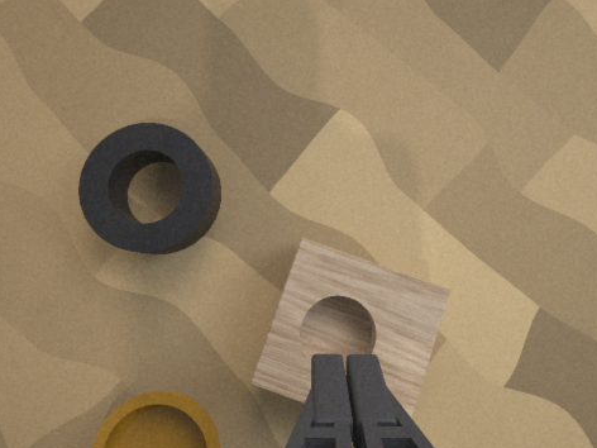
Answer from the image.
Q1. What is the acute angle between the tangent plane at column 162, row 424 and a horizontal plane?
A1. about 0°

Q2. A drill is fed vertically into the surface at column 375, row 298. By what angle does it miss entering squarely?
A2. about 0°

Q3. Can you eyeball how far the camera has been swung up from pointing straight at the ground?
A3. about 7°

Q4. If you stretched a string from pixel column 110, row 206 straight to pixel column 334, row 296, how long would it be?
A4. about 10.2 cm

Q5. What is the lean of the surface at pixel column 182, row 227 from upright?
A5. about 89°

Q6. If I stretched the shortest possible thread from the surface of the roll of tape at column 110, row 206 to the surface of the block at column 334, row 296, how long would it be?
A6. about 4.2 cm

